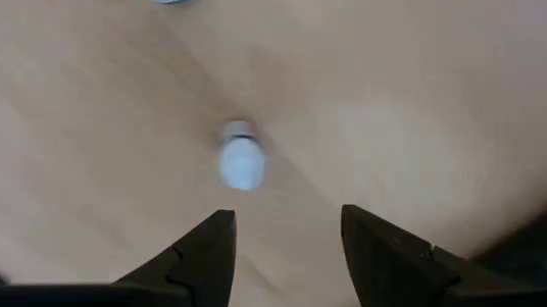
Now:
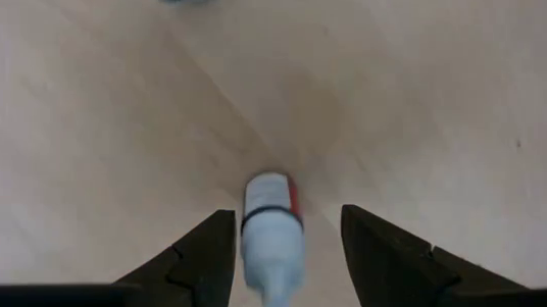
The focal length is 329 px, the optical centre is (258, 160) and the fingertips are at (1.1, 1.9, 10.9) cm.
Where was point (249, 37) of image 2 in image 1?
[220, 26]
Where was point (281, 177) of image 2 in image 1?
[249, 123]
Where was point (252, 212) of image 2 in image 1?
[229, 140]
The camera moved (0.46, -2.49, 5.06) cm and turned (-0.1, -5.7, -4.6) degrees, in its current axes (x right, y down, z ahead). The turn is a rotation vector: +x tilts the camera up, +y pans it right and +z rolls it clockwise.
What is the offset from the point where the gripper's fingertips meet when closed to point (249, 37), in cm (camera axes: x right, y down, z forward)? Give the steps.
Same point in image 1: (220, 26)
Lens distortion: small, but the point shifts too little to triangulate reliably
Estimated depth ≈ 9.8 cm
Right of the camera = (x - centre x) · depth / focal length = (249 - 258) · 9.8 / 329 = -0.3 cm
Down from the camera = (y - centre y) · depth / focal length = (37 - 160) · 9.8 / 329 = -3.7 cm
Offset = (right, down, depth) - fingertips = (-0.3, -3.7, 9.8) - (1.1, 1.9, 10.9) = (-1.4, -5.6, -1.1) cm
Between the fingers? no
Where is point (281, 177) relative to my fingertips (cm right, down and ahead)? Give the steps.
Same point in image 1: (249, 123)
Lens distortion: small
With the camera's turn undone = (249, 123) rotated by (0.1, 5.7, 4.6) degrees = (285, 123)
Shift in y = 123 - 177 = -54 px
Pixels from centre = 123 - 160 = -37 px
Depth = (focal length · move down - pixels from centre · move ahead) / shift = (329 · (-2.49) - (-37) · 5.06) / (-54) = (-819.21 - (-187.22)) / (-54) = -631.99 / (-54) = 11.7 cm
Right of the camera = (x - centre x) · depth / focal length = (281 - 258) · 11.7 / 329 = 0.8 cm
Down from the camera = (y - centre y) · depth / focal length = (177 - 160) · 11.7 / 329 = 0.6 cm
Offset = (right, down, depth) - fingertips = (0.8, 0.6, 11.7) - (1.1, 1.9, 10.9) = (-0.3, -1.3, 0.8) cm
Between the fingers? maybe
